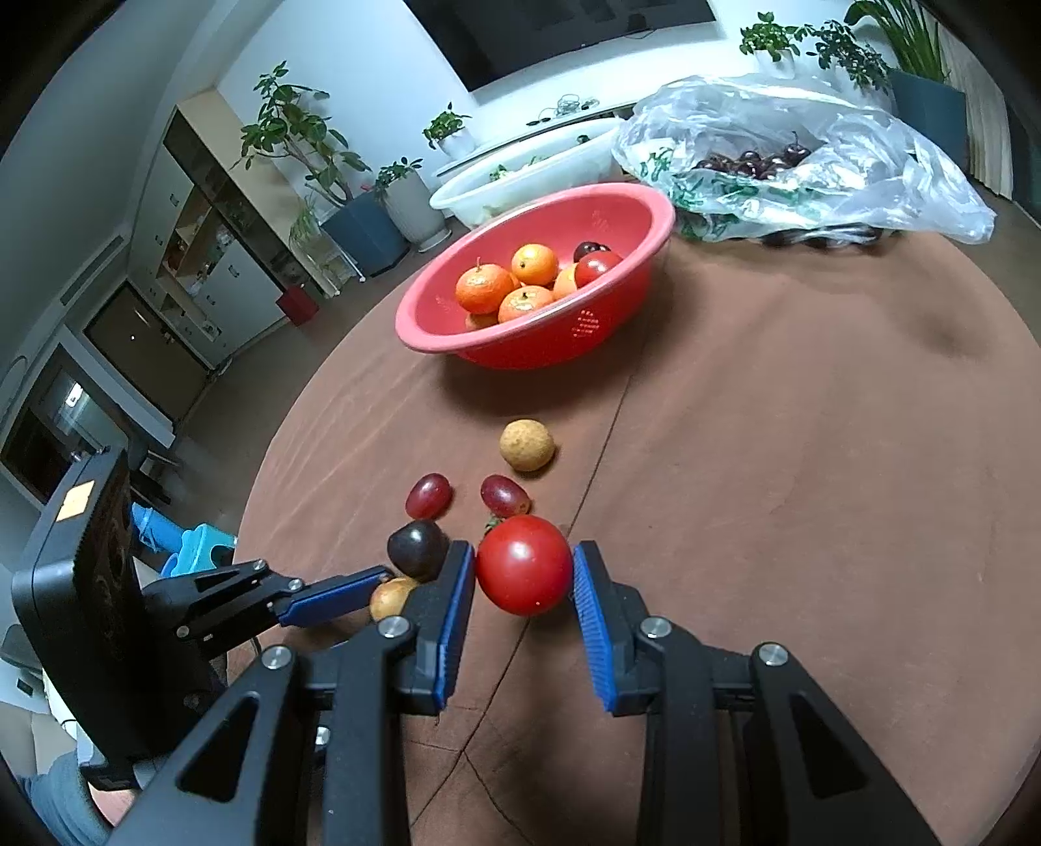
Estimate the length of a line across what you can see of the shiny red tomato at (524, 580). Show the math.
Actual size: about 3.2 cm
Opposite edges: (524, 515), (524, 617)
Size in the image = 617 - 515 = 102 px
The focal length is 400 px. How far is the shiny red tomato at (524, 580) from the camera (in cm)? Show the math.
Depth = focal length * actual size / size in the image = 400 * 3.2 / 102 = 12.5 cm
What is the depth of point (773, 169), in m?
0.208
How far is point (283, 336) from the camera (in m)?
2.857
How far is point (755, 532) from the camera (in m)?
0.131
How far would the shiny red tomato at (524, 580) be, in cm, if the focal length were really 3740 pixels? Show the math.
Depth = focal length * actual size / size in the image = 3740 * 3.2 / 102 = 117.3 cm
